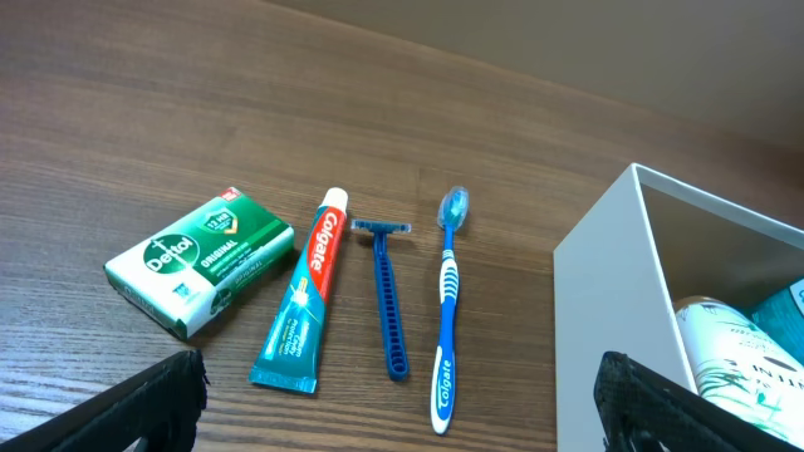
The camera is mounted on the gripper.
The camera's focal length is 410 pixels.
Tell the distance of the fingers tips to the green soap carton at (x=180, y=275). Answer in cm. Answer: 16.6 centimetres.
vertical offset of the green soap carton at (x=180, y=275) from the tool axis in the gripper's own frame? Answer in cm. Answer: Down: 4.5 centimetres.
